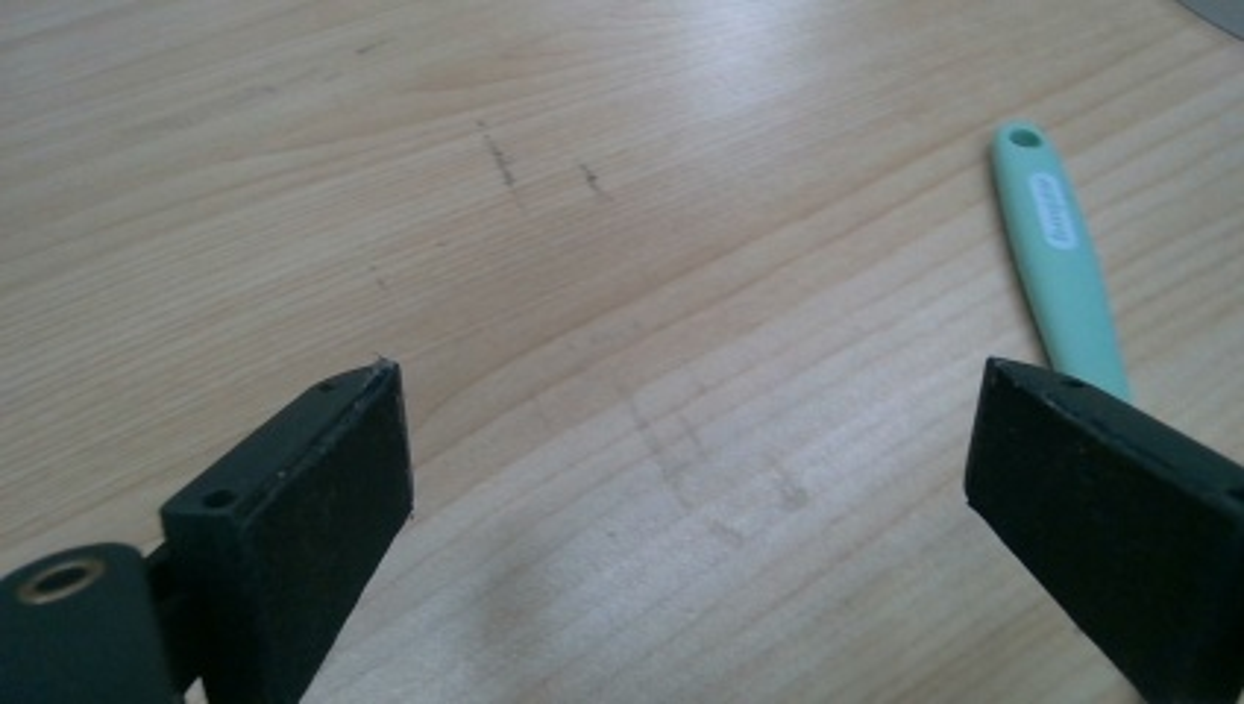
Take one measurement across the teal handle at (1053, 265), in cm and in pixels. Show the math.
Actual size ≈ 1.7 cm
Opposite edges: (1023, 276), (1093, 253)
Apparent size = √((1093 - 1023)² + (276 - 253)²) = 74 px
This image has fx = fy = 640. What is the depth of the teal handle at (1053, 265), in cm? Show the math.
Distance from the camera = focal length · actual size / apparent size = 640 · 1.7 / 74 = 14.7 cm
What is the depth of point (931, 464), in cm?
13.5
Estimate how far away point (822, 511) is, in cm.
13.1
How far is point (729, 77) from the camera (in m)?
0.20
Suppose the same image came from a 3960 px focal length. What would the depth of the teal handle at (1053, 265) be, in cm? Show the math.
Distance from the camera = focal length · actual size / apparent size = 3960 · 1.7 / 74 = 91.0 cm
